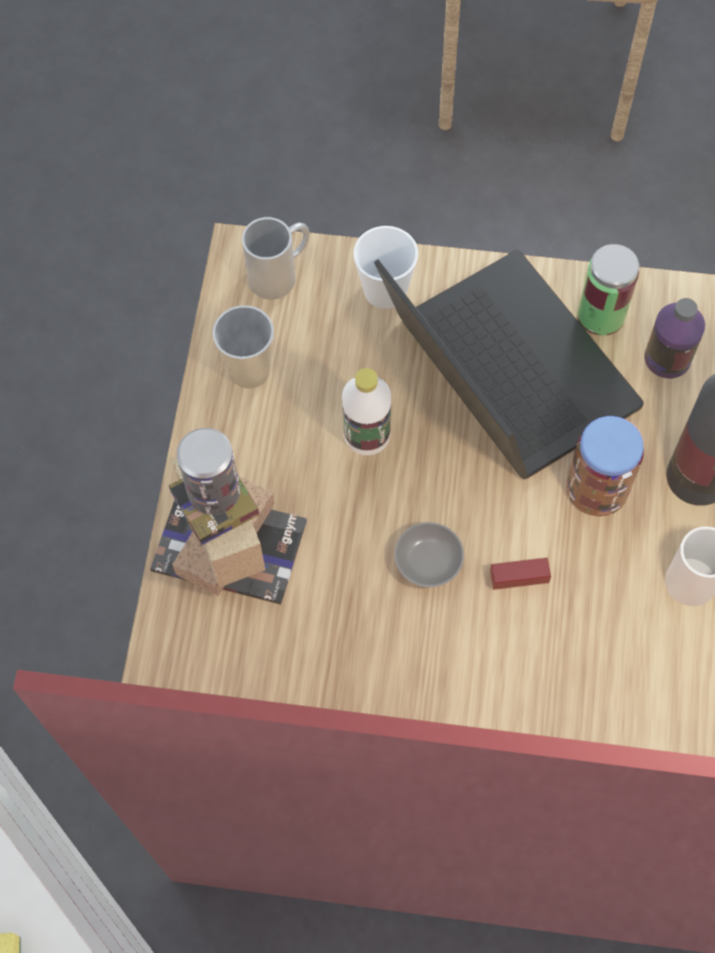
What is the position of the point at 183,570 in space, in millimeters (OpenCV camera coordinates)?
(-230, 124, 1935)

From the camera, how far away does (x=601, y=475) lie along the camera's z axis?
1.893 metres

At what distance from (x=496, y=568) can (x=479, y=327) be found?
1.243 ft

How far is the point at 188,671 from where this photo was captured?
192.9 centimetres

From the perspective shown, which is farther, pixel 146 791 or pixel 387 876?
pixel 387 876

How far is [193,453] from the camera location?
173.6 cm

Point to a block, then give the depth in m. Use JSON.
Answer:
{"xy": [520, 573], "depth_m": 1.949}

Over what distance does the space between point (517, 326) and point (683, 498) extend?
1.140 feet

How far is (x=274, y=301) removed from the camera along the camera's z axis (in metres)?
2.158

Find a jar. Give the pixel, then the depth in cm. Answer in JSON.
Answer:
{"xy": [608, 289], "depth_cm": 201.2}

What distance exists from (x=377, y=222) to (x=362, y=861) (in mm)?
1501

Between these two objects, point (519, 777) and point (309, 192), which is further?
point (309, 192)

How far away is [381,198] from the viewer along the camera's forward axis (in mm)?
3170

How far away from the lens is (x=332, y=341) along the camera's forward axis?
2.129 m

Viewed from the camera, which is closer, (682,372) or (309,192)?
(682,372)

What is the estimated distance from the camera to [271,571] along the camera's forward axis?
6.477ft

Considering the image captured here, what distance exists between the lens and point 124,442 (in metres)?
2.939

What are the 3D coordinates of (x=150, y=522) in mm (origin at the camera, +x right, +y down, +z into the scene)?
(-406, 90, 2867)

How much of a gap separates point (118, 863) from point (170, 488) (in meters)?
1.024
